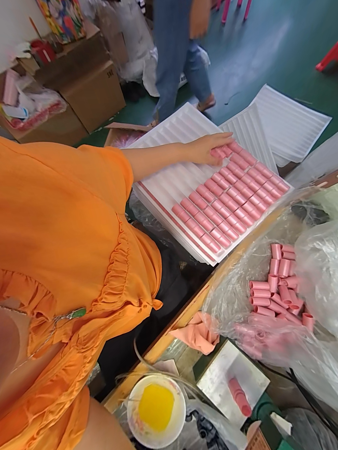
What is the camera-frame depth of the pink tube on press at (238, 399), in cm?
30.3
